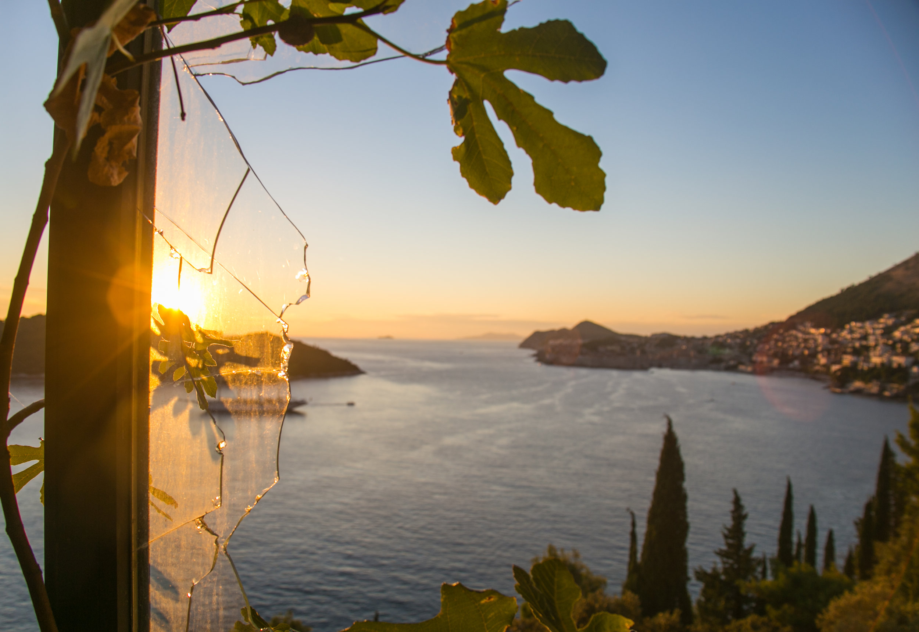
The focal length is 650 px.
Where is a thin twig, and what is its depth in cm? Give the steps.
Location: (311, 68)
Edge pixels: (195, 75), (443, 48)
Apparent span = √((443 − 195)² + (75 − 48)²) = 249 px
True span ≈ 26.1 cm
Depth = focal length × true span ÷ apparent span = 650 × 26.1 ÷ 249 = 68.1 cm
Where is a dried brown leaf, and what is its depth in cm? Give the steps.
Location: (115, 133)
Edge pixels: (108, 185), (114, 79)
Apparent span = √((114 − 108)² + (185 − 79)²) = 106 px
True span ≈ 7.9 cm
Depth = focal length × true span ÷ apparent span = 650 × 7.9 ÷ 106 = 48.4 cm
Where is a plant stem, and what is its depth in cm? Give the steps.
Location: (399, 48)
Edge pixels: (354, 25), (445, 65)
Apparent span = √((445 − 354)² + (65 − 25)²) = 99 px
True span ≈ 7.6 cm
Depth = focal length × true span ÷ apparent span = 650 × 7.6 ÷ 99 = 49.9 cm
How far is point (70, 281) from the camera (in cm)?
54.3
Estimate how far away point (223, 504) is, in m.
0.68
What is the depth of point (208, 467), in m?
0.66
